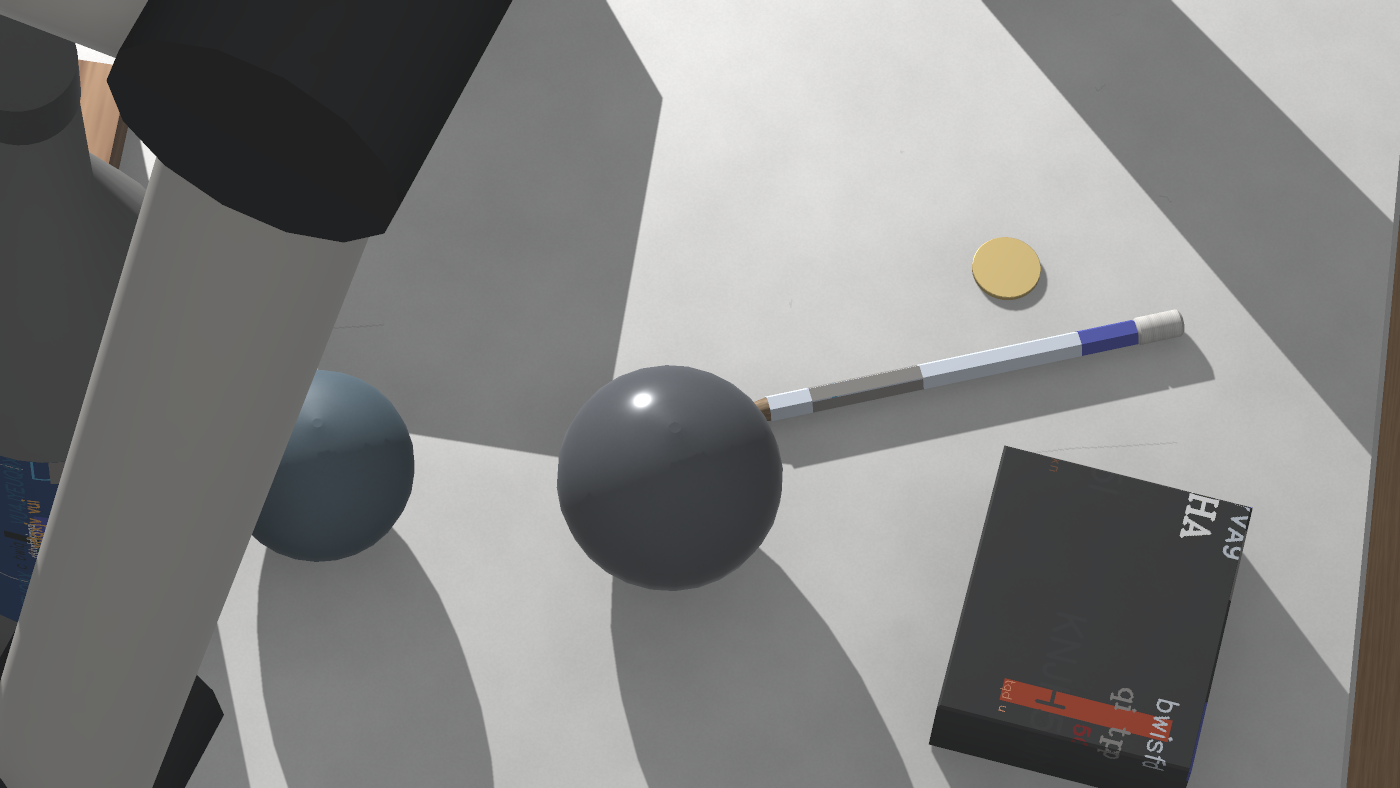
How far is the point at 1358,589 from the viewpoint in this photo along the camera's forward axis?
1.66 m

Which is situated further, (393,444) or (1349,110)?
(1349,110)

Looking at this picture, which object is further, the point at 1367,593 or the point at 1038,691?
the point at 1367,593

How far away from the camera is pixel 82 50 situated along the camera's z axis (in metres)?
1.72

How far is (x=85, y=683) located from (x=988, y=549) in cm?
37.6

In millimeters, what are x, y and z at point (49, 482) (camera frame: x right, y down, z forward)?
(-177, 24, 1504)

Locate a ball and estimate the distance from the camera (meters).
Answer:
(669, 478), 1.597 meters

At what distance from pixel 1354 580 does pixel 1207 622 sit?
6.4cm

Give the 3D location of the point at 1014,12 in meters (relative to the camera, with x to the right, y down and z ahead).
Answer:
(0.099, -0.121, 1.748)

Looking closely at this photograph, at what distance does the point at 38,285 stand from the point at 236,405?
27.7 cm

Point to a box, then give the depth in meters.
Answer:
[1090, 625], 1.621 meters

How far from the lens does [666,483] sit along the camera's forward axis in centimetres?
159.7

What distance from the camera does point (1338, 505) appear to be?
1.68m

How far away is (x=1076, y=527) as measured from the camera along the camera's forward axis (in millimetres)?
1635

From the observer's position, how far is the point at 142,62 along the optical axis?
40.39 inches

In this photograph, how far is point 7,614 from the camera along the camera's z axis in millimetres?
1590

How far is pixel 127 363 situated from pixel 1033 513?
51.0 cm

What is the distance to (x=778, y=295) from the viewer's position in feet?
5.57

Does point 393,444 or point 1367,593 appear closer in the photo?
point 393,444
